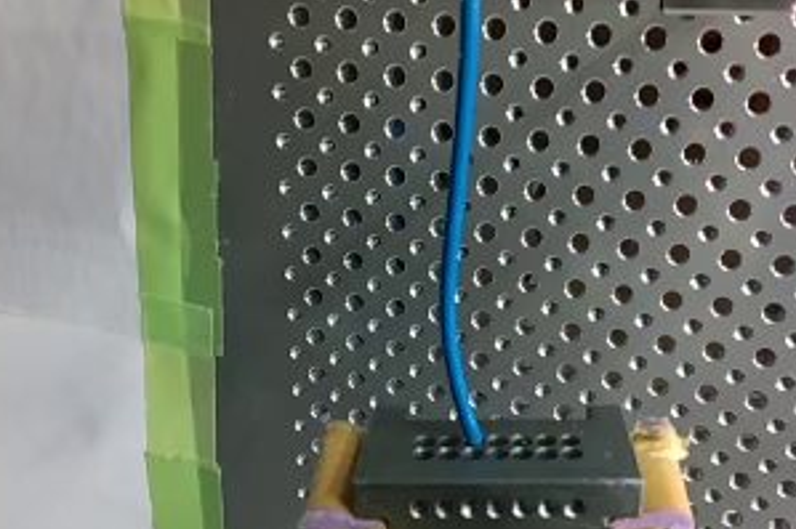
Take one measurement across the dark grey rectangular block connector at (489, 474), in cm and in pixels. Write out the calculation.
Actual size ≈ 3.9 cm
Endpoints: (355, 474), (640, 474)
Apparent size = 640 - 355 = 285 px
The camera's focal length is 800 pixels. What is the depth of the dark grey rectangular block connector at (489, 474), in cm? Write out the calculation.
Depth = focal length * actual size / apparent size = 800 * 3.9 / 285 = 10.9 cm
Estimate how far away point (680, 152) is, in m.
0.304
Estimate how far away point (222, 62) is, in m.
0.332
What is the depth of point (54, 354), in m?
0.418
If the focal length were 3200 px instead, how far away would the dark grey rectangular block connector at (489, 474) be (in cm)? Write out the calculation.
Depth = focal length * actual size / apparent size = 3200 * 3.9 / 285 = 43.8 cm
